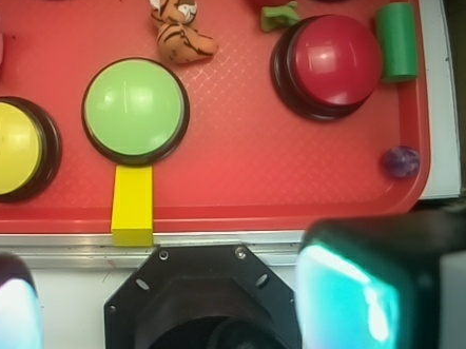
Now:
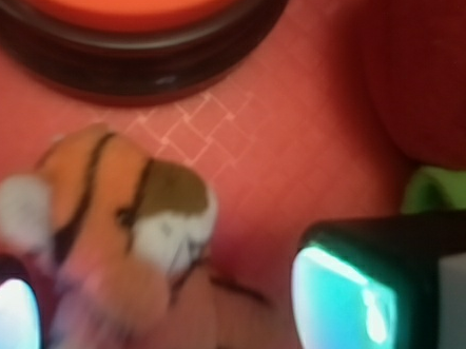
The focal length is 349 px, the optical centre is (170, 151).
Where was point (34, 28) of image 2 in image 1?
out of view
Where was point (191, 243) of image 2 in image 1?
[190, 11]
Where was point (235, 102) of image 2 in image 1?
out of view
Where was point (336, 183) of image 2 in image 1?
[241, 20]
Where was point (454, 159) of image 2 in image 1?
[267, 2]
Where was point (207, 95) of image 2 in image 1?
out of view
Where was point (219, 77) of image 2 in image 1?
out of view
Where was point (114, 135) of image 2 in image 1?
out of view
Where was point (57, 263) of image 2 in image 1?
[161, 12]
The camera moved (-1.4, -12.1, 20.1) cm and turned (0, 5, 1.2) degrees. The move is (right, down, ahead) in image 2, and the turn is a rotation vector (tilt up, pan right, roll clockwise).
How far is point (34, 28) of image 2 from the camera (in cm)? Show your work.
Same point in image 1: out of view, so can't triangulate
Estimated depth ≈ 6.6 cm
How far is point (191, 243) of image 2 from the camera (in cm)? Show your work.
Same point in image 1: (190, 11)
Lens distortion: small
With the camera's turn undone = (190, 11) rotated by (0, -5, -1.2) degrees = (157, 11)
Parallax in y = 11 - 243 = -232 px
Pixels from centre = 11 - 151 = -140 px
Depth = (focal length · move down - pixels from centre · move ahead) / parallax = (349 · (-12.1) - (-140) · 20.1) / (-232) = (-4222.9 - (-2814)) / (-232) = -1408.9 / (-232) = 6.1 cm
